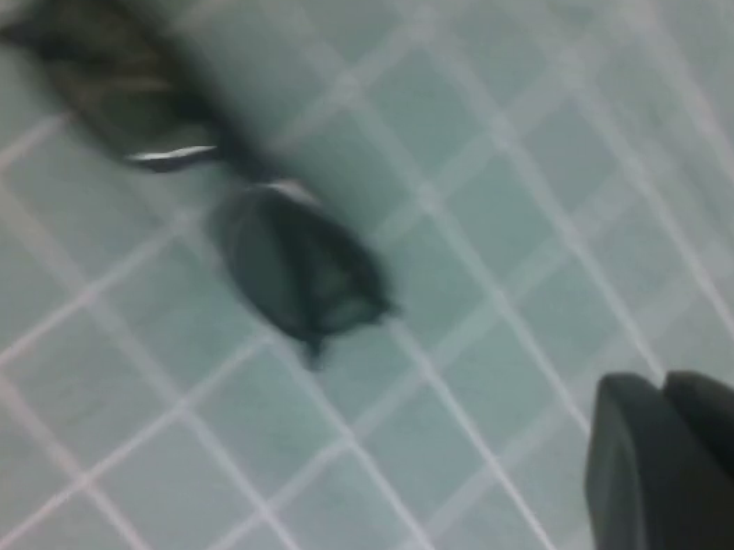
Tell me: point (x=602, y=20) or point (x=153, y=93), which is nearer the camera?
point (x=153, y=93)
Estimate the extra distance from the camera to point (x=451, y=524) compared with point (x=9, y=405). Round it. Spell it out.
five centimetres
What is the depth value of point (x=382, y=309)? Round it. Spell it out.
thirty-two centimetres
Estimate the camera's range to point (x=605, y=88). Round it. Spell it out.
thirty-six centimetres
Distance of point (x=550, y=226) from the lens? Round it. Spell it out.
thirty-five centimetres
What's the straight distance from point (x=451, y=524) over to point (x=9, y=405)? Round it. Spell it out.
seventeen centimetres
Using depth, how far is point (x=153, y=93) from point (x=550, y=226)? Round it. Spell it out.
sixteen centimetres
